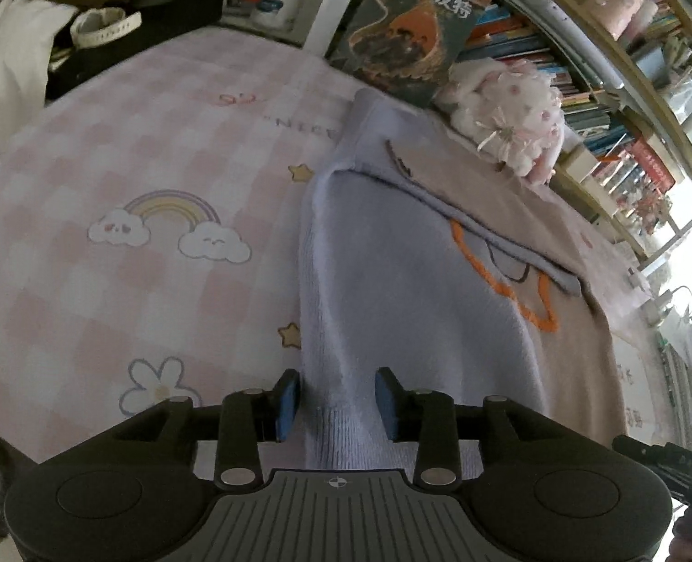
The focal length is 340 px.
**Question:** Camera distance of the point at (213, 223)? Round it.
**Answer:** about 8 inches

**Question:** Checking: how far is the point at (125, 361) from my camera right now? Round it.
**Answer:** about 5 inches

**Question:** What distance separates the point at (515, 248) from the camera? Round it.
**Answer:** about 13 inches

